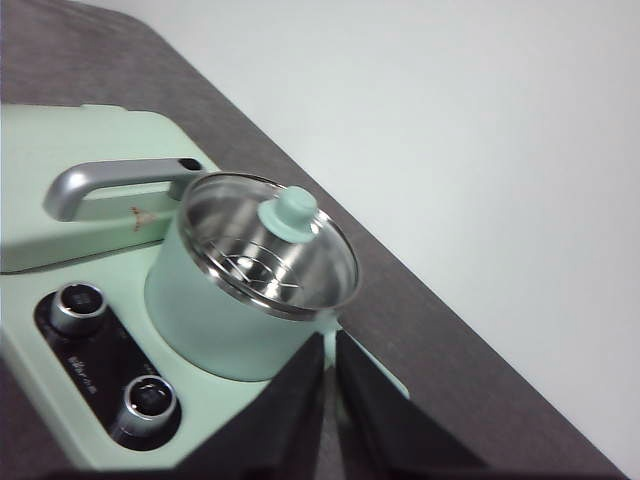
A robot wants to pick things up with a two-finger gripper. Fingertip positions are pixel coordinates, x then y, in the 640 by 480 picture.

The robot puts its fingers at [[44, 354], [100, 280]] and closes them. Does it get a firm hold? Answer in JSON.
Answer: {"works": false, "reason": "blocked"}

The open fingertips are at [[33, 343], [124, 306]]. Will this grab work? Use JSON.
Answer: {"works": false, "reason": "blocked"}

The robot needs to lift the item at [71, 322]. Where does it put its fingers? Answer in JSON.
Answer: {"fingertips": [[56, 279], [92, 352]]}

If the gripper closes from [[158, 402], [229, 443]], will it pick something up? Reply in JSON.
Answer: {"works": false, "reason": "finger_hits_object"}

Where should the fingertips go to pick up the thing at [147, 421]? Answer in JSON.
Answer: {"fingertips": [[105, 389], [181, 429]]}

